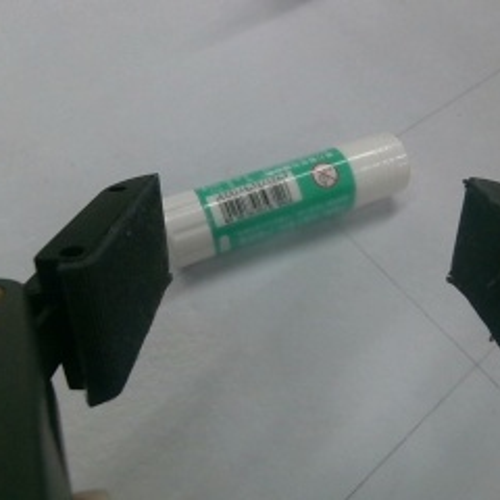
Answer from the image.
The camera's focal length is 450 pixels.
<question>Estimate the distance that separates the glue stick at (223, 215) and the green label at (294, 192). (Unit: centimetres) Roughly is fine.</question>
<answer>That's roughly 3 cm.</answer>
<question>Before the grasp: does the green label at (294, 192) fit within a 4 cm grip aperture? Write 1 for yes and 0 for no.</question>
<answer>1</answer>
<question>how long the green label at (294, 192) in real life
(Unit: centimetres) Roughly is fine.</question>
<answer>I'd guess 6 cm.</answer>
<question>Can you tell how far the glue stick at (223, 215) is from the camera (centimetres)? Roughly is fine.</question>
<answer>Its depth is about 16 cm.</answer>
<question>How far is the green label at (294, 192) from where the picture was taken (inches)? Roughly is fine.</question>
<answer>The camera is 6 in from the green label at (294, 192).</answer>
